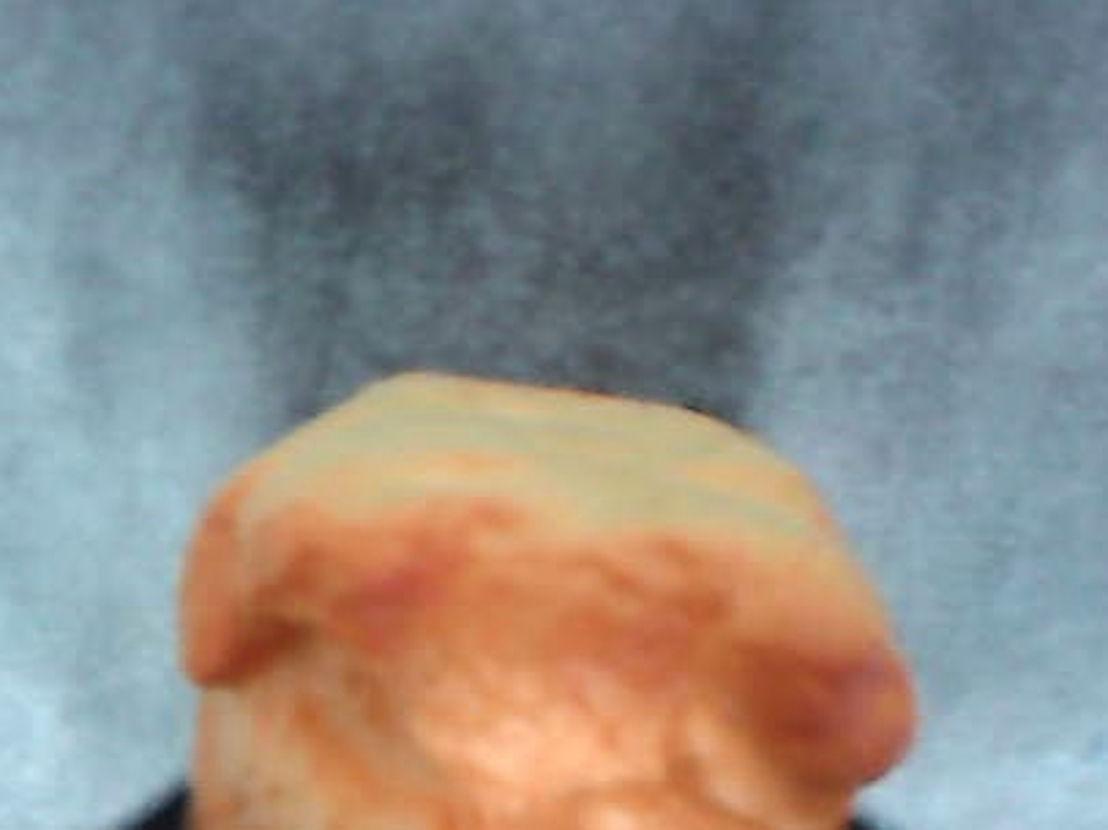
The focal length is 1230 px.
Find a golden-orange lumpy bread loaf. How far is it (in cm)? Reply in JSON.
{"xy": [544, 662], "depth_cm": 7.5}
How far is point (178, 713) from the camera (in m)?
0.144
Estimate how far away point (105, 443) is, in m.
0.128
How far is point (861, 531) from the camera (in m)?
0.125
